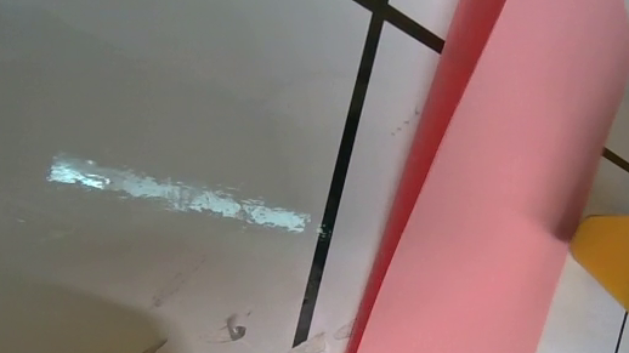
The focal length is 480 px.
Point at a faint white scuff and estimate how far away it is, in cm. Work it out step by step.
Pixel: (183, 197)
Opposite edges: (51, 166), (305, 225)
Span in pixels = √((305 - 51)² + (225 - 166)²) = 261 px
Real span ≈ 5.1 cm
Depth = focal length × real span / span in pixels = 480 × 5.1 / 261 = 9.4 cm
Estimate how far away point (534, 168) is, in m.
0.168
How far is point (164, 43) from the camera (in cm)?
8.6
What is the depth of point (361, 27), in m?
0.112
